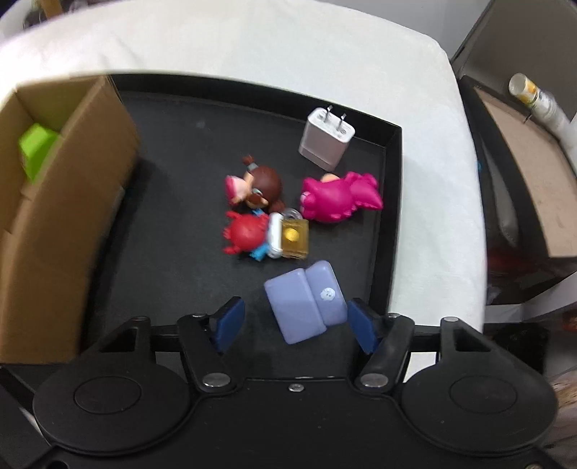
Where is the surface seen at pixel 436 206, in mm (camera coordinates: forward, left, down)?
(232, -134, -31)

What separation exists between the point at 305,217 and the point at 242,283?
6.5 centimetres

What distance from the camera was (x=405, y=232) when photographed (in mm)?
217

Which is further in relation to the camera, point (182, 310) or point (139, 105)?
point (139, 105)

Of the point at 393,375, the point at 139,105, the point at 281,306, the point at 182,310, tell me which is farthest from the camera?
the point at 139,105

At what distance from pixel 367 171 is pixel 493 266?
1.253 feet

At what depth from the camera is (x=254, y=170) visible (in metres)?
0.19

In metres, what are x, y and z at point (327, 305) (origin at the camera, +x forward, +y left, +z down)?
(0.150, -0.018, 0.038)

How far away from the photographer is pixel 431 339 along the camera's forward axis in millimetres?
84

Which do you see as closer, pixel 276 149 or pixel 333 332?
pixel 333 332

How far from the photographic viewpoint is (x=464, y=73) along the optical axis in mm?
412

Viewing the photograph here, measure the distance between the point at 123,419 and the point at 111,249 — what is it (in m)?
0.18

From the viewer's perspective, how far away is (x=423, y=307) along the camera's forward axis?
0.646ft

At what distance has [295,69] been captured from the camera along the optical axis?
276mm

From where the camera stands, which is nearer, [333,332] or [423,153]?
[333,332]

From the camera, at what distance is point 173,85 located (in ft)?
0.71

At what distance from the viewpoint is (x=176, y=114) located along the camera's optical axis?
226 millimetres

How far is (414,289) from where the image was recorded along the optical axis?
200 mm

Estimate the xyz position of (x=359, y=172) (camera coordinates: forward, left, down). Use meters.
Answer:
(0.231, -0.056, -0.059)

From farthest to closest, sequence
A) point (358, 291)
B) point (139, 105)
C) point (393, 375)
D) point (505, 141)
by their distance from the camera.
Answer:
point (505, 141) > point (139, 105) > point (358, 291) > point (393, 375)

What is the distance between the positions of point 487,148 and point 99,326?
51.0 cm

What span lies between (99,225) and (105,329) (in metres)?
0.08

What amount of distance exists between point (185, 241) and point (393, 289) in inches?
6.46
